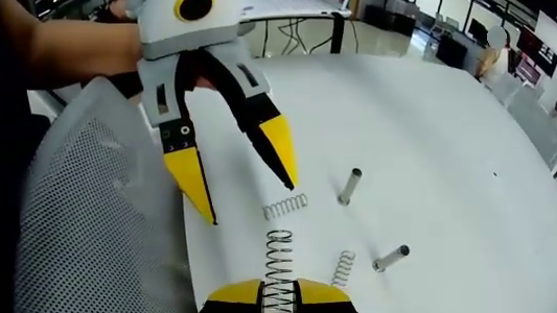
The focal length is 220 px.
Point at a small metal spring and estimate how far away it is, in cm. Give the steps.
Pixel: (284, 207)
Endpoints: (263, 214), (307, 199)
Span in pixels = √((307 − 263)² + (214 − 199)²) = 46 px
Actual span ≈ 5.6 cm
Distance = focal length × actual span ÷ span in pixels = 220 × 5.6 ÷ 46 = 26.8 cm
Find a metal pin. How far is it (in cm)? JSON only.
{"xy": [381, 264], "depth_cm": 20.4}
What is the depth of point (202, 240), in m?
0.239
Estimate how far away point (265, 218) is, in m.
0.254
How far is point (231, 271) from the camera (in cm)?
21.9
